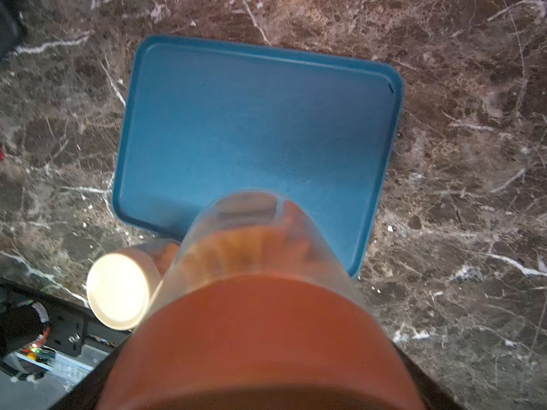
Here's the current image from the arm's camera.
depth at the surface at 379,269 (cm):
31.3
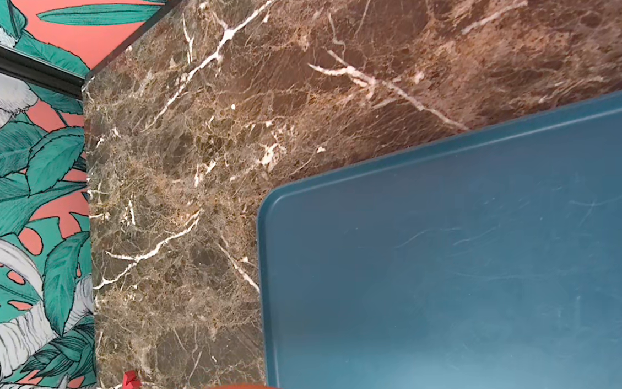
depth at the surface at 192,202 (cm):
47.1
